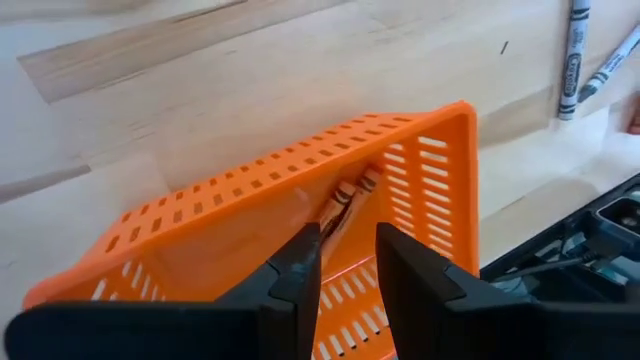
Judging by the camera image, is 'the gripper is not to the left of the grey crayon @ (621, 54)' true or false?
false
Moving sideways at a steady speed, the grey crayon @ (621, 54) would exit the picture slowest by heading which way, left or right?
left
